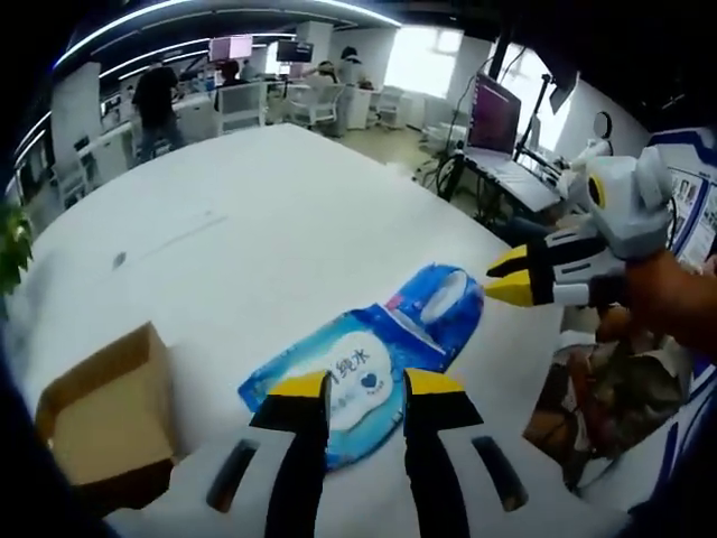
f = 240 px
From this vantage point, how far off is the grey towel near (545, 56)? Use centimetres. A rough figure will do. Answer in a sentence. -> I can't answer that: there isn't a grey towel in the photo.
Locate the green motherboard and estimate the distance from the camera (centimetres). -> This photo doesn't show any green motherboard.
How far from the camera would you say the spot at pixel (174, 290) is? Use centimetres. A rough figure will do. Answer in a sentence. -> It's roughly 25 cm from the lens.
Find the blue wet-wipe pack and give the pixel. -> (370, 359)
